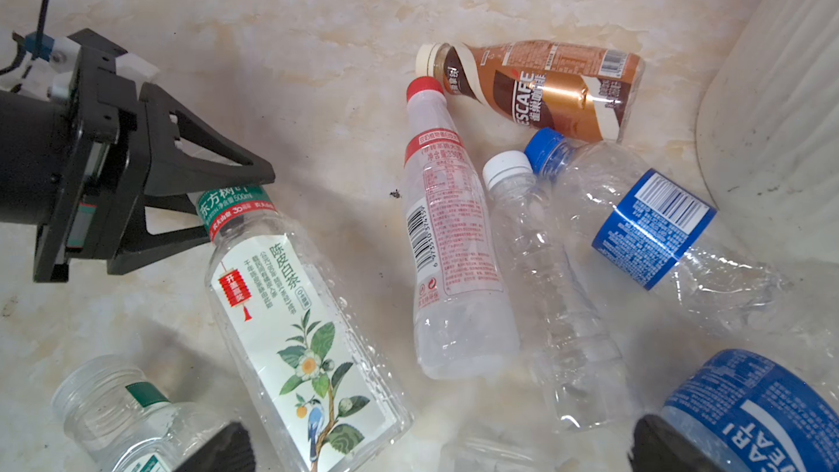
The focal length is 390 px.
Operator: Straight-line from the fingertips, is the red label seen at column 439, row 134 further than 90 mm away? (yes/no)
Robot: Yes
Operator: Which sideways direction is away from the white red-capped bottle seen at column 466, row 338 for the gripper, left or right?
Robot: left
